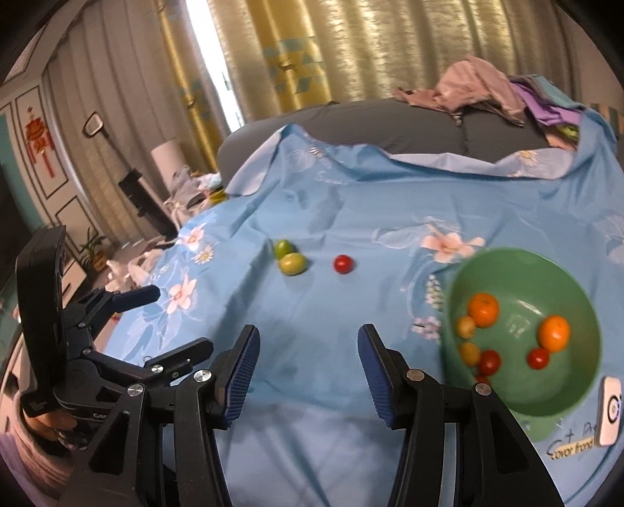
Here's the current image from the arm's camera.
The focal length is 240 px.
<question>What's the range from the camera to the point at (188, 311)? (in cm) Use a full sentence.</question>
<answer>In camera coordinates, the point at (188, 311) has a depth of 38.2 cm.</answer>
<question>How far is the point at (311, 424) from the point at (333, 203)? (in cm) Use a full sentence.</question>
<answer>Between the point at (311, 424) and the point at (333, 203), the distance is 42.3 cm.</answer>
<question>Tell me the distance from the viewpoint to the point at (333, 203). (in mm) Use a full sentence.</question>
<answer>The camera sees the point at (333, 203) at a depth of 501 mm.</answer>
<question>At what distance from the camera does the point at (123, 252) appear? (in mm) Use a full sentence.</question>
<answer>The distance from the camera to the point at (123, 252) is 1750 mm.</answer>
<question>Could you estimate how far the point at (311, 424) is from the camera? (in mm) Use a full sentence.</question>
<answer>The camera sees the point at (311, 424) at a depth of 192 mm.</answer>
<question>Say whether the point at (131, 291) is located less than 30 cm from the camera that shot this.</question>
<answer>Yes</answer>
